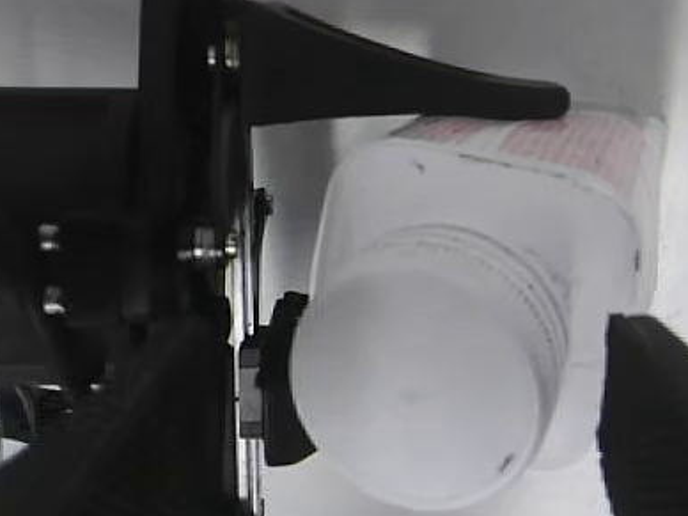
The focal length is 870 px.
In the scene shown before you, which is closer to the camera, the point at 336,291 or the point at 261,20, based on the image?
the point at 336,291

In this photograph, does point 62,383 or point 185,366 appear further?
point 62,383

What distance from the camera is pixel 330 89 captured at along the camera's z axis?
0.176m

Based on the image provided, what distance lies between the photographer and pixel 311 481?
0.301 m

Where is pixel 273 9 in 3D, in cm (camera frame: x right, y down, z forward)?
(-1.4, -4.9, 17.2)

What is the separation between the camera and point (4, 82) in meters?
0.280

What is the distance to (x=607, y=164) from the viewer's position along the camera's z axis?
0.513ft

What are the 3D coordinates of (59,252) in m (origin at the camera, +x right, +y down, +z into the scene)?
(-0.051, -0.001, 0.162)

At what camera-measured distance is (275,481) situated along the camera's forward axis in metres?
0.305

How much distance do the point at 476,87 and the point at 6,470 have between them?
0.125 m

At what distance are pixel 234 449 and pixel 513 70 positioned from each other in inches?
4.64

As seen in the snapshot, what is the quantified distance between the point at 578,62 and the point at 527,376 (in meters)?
0.122

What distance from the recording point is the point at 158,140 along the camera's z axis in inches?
6.66

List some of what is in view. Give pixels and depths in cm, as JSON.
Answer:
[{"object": "cap", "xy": [422, 385], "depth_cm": 12.4}]

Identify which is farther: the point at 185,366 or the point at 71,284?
the point at 71,284

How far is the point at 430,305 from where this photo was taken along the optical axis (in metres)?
0.121

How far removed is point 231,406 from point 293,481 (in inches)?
4.08

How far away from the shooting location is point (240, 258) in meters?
0.203
